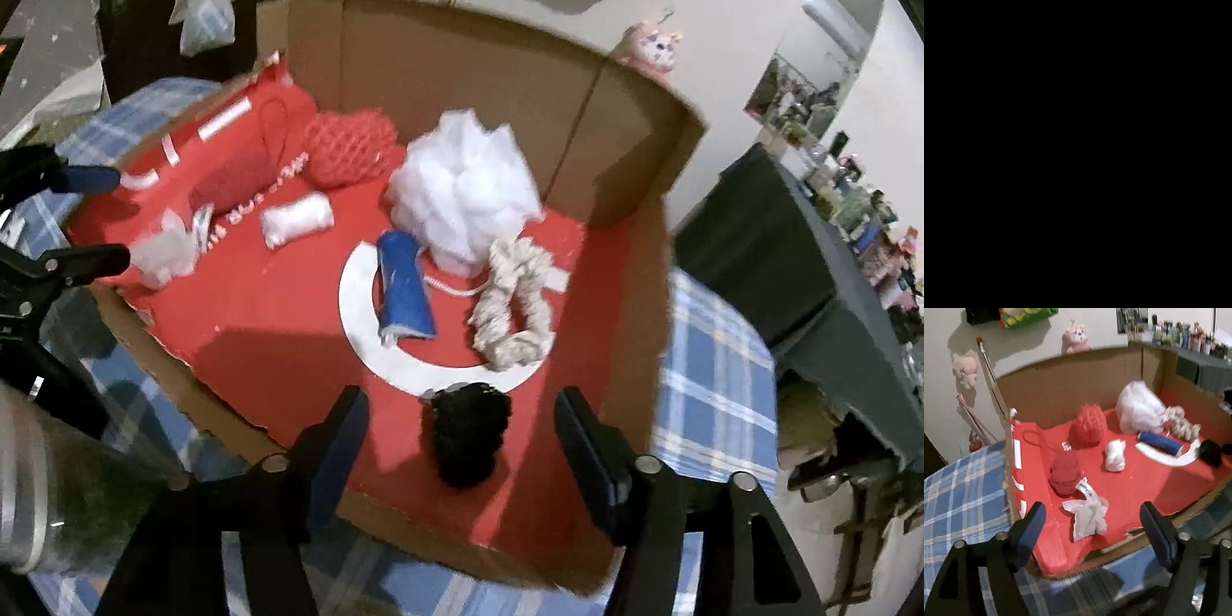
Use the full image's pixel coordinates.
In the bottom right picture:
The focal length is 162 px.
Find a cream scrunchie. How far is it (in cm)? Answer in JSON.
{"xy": [1182, 424], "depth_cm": 26.1}
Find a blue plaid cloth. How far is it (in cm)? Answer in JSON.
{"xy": [961, 495], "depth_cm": 22.4}
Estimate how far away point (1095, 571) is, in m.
0.148
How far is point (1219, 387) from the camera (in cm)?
70.6
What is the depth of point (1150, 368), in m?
0.292
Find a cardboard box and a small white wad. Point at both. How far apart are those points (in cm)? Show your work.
Cardboard box: at (1050, 395), depth ≈ 26.4 cm
Small white wad: at (1115, 456), depth ≈ 22.0 cm
Gap in the image plane ≈ 15.4 cm
Depth gap = 26.4 - 22.0 = 4.4 cm
Distance = √(gap in the image plane² + depth gap²) = √(15.4² + 4.4²) = 16.0 cm
